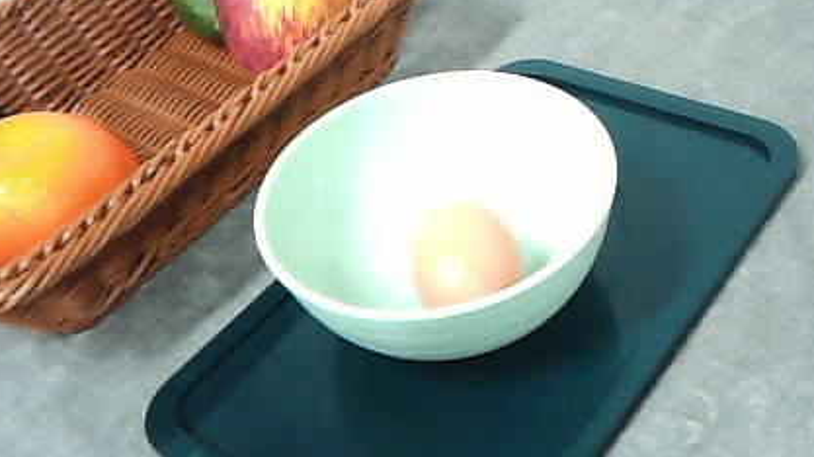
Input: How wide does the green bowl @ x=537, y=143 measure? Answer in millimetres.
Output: ~128mm.
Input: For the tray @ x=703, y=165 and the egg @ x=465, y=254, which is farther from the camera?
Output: The tray.
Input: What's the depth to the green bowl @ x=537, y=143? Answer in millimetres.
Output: ~357mm.
